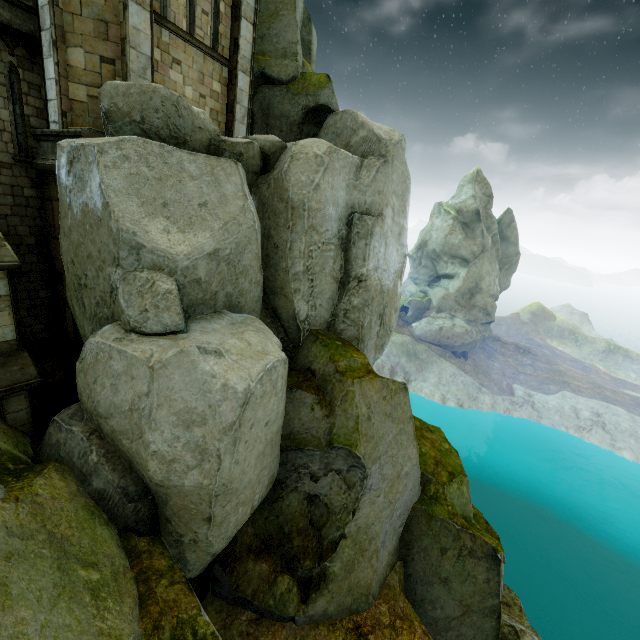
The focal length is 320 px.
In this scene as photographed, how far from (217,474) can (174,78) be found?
40.8 feet

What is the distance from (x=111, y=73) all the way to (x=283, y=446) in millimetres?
12230

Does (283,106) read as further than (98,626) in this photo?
Yes

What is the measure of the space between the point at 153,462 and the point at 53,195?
9.17 m

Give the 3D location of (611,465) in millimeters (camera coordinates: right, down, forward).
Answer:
(33705, 16823, 37000)

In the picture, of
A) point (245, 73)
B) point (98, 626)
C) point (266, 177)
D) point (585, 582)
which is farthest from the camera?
point (585, 582)

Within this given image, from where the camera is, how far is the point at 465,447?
37.8 m

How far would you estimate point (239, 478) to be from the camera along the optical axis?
7172mm

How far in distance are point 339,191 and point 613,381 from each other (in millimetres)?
67107

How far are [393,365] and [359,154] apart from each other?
3781 cm

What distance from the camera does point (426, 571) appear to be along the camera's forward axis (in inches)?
444

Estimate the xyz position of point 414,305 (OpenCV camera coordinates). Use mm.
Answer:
(15430, -2368, 52250)

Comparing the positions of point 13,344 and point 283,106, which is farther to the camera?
point 283,106

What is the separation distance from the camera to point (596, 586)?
98.0 feet

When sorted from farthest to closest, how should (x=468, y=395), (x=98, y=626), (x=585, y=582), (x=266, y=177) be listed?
(x=468, y=395) → (x=585, y=582) → (x=266, y=177) → (x=98, y=626)

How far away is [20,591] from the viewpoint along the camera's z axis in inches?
167

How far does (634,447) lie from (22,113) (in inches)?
2318

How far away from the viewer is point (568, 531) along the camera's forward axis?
32219mm

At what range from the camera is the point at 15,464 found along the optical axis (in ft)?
21.7

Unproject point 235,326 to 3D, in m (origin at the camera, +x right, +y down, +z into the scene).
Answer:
(-2.24, 0.17, 8.48)

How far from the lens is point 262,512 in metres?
10.0

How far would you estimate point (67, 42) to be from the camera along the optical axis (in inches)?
352

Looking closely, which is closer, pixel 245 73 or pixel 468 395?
pixel 245 73
